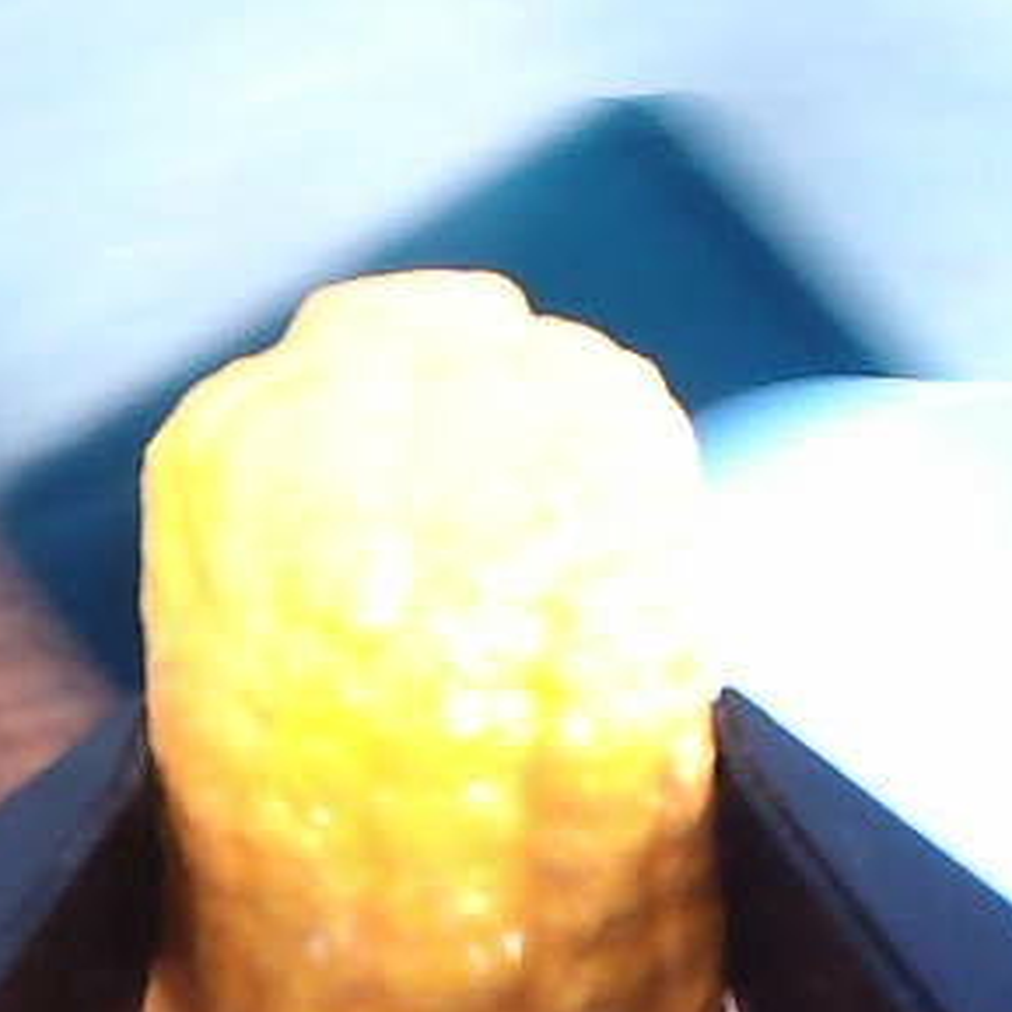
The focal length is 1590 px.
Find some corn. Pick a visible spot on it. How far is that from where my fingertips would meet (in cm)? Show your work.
Where the fingertips would meet: at (452, 737), depth ≈ 12.3 cm
Corn: at (432, 723), depth ≈ 8.9 cm
Ahead = object depth - fingertip depth = 8.9 - 12.3 = -3.4 cm
Right of the fingertips ≈ -0.1 cm
Down from the fingertips ≈ -0.9 cm
Straight-line distance = sqrt(ahead^2 + right^2 + down^2) = sqrt((-3.4)^2 + (-0.1)^2 + (-0.9)^2) = 3.5 cm
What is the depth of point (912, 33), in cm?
57.7
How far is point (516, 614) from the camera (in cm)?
9.0
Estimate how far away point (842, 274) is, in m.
0.51
